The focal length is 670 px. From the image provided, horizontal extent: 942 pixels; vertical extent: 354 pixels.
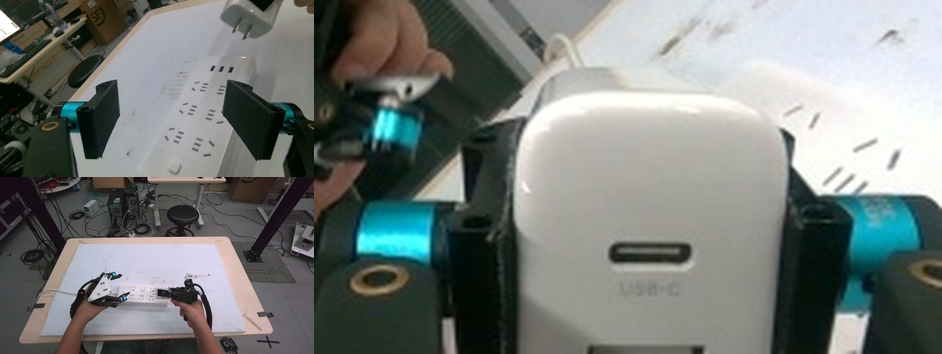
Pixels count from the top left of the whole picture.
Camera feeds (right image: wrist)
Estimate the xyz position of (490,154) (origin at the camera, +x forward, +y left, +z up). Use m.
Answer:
(0.103, 0.022, 0.004)

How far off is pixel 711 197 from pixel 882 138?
0.151 m

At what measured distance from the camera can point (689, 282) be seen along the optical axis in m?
0.087

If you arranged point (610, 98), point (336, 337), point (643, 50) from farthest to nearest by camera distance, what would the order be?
point (643, 50) → point (610, 98) → point (336, 337)

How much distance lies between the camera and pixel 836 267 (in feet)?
0.286

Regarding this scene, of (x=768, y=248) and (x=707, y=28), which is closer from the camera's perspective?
(x=768, y=248)

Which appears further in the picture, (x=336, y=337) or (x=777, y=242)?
(x=777, y=242)

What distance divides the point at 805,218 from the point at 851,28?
0.266 meters

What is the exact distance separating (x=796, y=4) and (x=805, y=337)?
0.319 meters

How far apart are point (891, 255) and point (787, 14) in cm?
31.9

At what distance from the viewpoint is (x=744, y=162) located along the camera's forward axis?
8.5 centimetres

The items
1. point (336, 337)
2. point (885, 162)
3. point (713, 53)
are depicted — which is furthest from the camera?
point (713, 53)

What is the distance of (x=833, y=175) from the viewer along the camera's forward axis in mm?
220

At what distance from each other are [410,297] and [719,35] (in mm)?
364

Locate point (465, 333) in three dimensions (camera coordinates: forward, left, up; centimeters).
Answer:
(8.6, 2.1, -2.1)

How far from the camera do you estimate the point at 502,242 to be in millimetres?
82

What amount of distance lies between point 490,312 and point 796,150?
17.4cm

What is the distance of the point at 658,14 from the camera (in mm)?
501

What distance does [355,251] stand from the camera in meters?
0.085

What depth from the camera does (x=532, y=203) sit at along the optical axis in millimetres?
84

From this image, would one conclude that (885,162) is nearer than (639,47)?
Yes

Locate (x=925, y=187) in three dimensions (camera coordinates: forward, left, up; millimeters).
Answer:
(194, -82, -3)

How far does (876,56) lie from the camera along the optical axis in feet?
0.990
